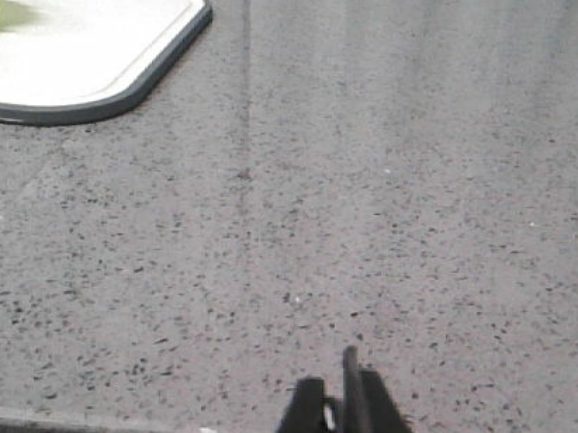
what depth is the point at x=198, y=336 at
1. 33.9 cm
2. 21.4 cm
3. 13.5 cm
2
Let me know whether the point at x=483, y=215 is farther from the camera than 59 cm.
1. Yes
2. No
2
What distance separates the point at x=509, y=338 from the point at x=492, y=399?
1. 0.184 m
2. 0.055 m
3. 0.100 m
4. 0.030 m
4
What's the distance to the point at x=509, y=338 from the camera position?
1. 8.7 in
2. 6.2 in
1
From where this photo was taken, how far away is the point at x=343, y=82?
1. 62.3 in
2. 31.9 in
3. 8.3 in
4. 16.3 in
4
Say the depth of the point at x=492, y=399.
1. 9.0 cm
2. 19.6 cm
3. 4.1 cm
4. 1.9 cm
2
